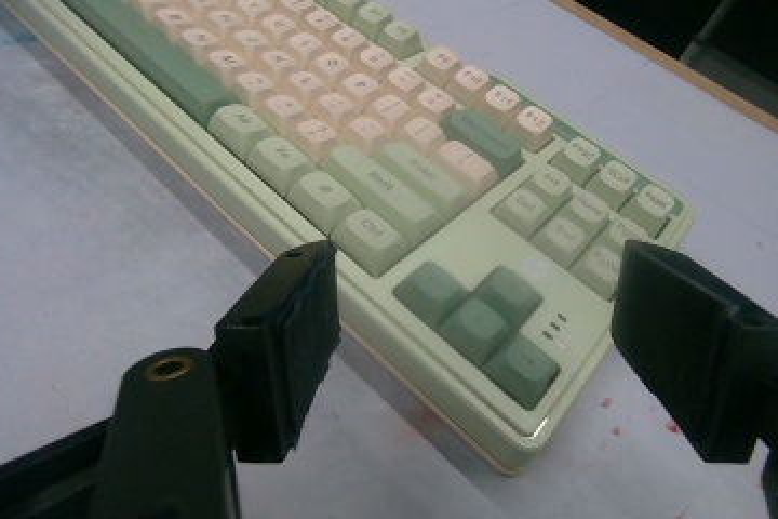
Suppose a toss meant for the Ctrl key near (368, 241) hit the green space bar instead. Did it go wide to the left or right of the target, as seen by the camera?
Left.
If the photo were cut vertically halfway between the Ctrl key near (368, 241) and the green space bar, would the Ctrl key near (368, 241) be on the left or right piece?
Right.
